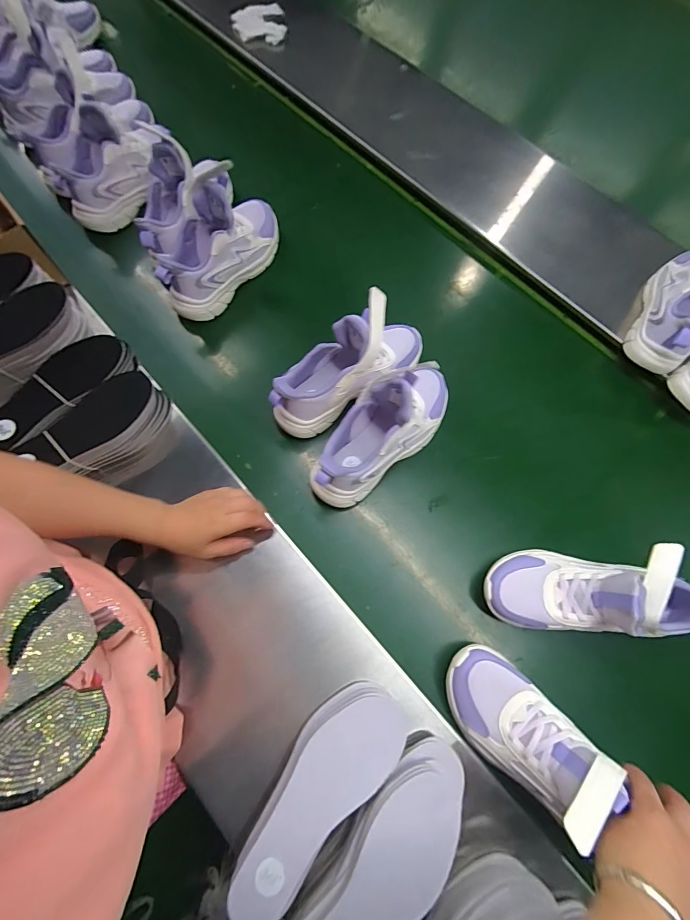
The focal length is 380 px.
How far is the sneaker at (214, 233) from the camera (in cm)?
56.8
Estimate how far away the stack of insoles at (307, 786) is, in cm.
38.2
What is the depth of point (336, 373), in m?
0.475
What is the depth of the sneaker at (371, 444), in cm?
48.9
